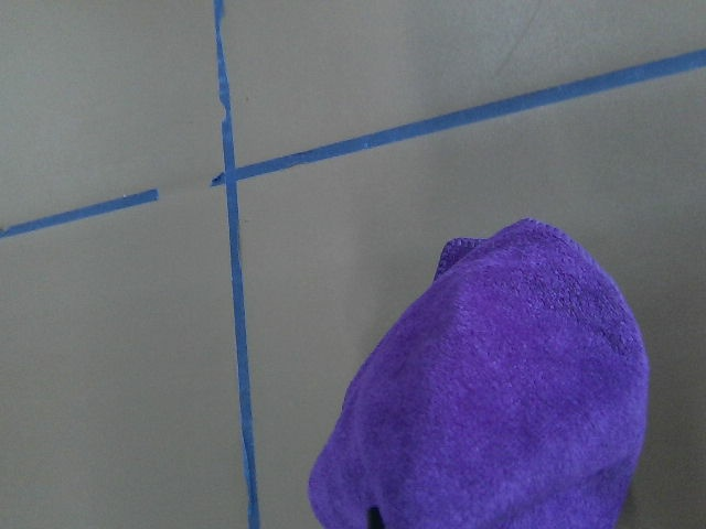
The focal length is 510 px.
The distance between the lens and the spot at (253, 461) is 0.368 m.
In this image, the depth of the spot at (400, 218) is roughly 0.342 m.
From where the picture was taken, the spot at (361, 510) is about 0.165 m away.
